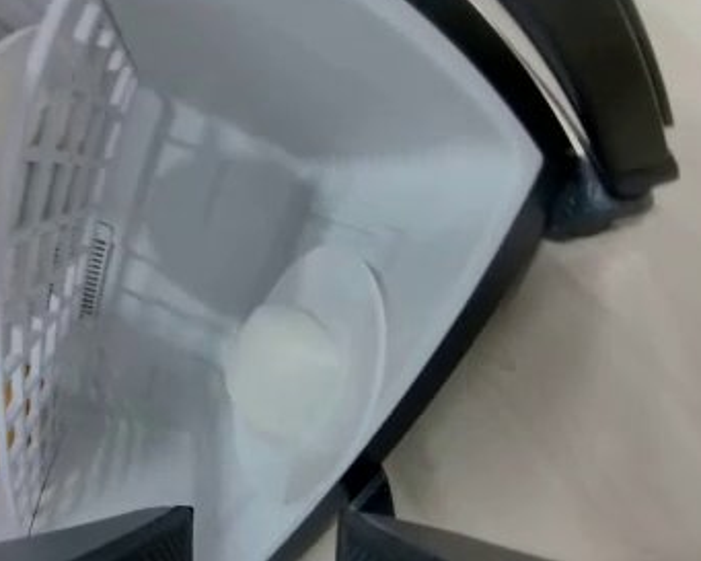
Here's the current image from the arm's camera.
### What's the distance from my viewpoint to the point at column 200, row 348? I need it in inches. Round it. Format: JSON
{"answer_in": 11}

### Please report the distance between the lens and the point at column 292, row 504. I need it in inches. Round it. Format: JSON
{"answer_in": 6}

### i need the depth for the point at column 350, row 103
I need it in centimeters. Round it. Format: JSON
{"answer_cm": 15}

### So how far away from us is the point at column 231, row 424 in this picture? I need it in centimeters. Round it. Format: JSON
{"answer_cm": 25}

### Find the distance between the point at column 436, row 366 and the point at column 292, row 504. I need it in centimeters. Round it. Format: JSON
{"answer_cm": 12}

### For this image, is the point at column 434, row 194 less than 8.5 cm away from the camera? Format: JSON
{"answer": false}

